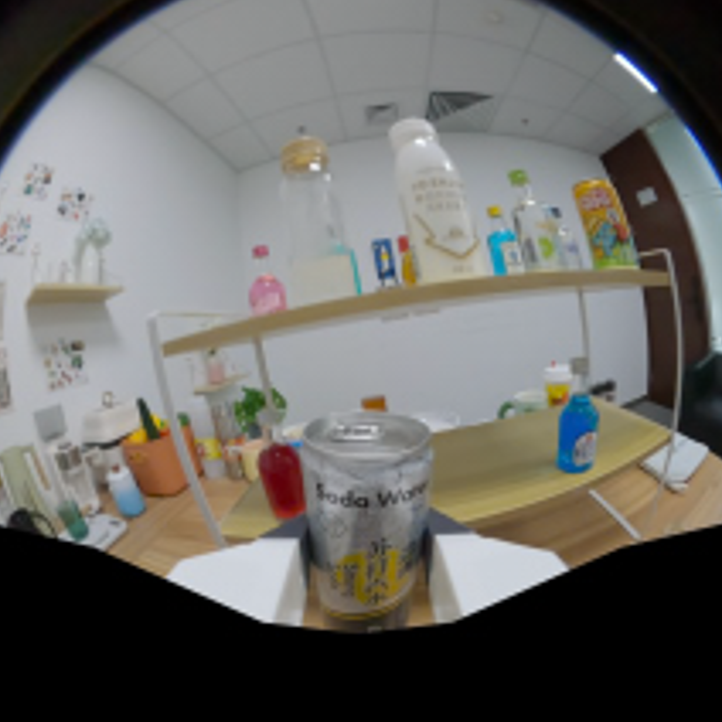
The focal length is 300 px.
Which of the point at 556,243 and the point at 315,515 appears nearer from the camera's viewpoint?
the point at 315,515

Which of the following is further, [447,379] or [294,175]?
[447,379]

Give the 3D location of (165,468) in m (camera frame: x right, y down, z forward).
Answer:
(-0.462, 0.252, 0.557)

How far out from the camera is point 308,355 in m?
2.06

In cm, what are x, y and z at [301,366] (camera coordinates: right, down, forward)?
(-42.0, 3.6, 207.4)

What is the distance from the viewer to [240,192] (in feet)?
6.46

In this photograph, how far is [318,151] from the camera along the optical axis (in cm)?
19.0

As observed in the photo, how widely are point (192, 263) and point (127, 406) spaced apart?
1.01 meters

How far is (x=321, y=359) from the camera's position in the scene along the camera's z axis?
2057mm

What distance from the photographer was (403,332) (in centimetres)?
199.4

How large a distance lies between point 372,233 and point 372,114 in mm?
939

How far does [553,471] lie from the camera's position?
8.39 inches

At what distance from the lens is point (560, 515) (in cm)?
32.0

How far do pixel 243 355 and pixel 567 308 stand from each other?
7.970ft

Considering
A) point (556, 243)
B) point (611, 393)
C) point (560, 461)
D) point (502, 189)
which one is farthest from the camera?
point (502, 189)

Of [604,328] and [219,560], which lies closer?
[219,560]

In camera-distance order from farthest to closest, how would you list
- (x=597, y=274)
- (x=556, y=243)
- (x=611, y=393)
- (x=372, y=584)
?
(x=611, y=393), (x=556, y=243), (x=597, y=274), (x=372, y=584)

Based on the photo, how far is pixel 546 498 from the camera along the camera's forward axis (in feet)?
0.59

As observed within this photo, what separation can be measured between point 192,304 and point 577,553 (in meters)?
1.71

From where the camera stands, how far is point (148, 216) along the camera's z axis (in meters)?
0.97

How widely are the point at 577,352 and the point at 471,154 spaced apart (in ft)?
5.83

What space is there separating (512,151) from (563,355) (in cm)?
175.9

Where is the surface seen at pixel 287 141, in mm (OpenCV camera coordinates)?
(-535, -1635, 1701)
